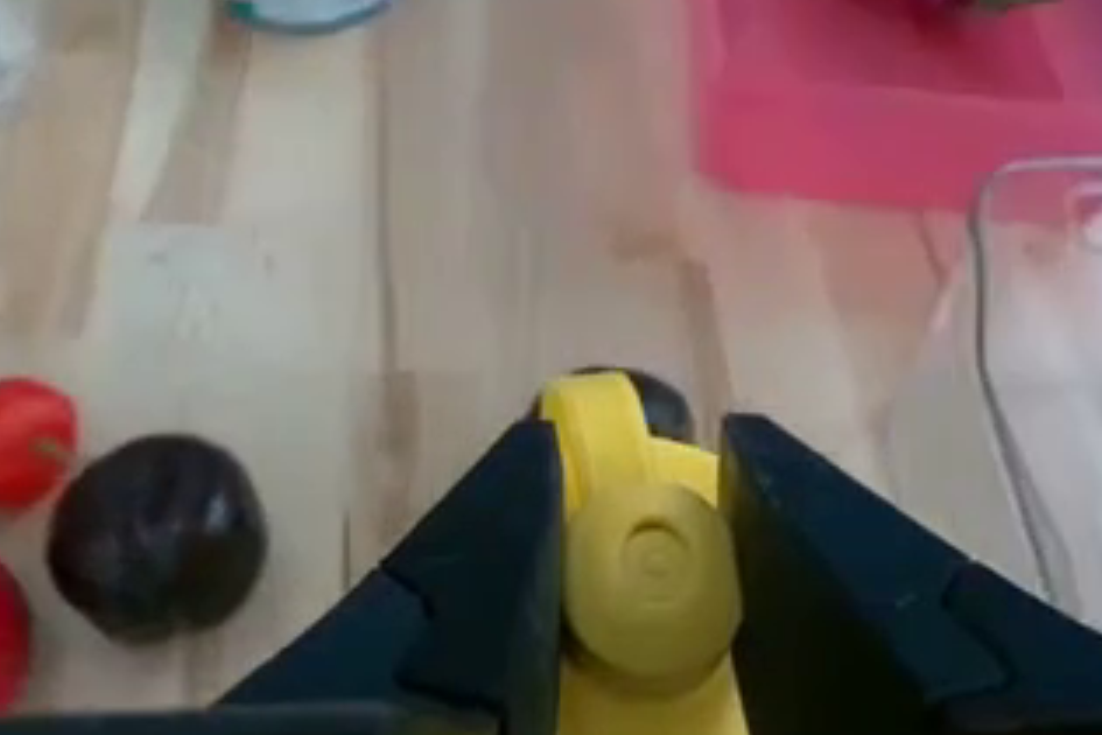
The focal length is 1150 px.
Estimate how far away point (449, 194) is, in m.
0.44
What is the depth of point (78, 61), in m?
0.46
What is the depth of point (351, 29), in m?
0.49
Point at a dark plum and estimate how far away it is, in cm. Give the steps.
Pixel: (159, 530)
Edges: (87, 465), (233, 611)
Size in pixels = sqrt((233 - 87)**2 + (611 - 465)**2) = 206 px
Actual size ~ 5.5 cm
Distance = focal length * actual size / size in pixels = 1150 * 5.5 / 206 = 30.7 cm
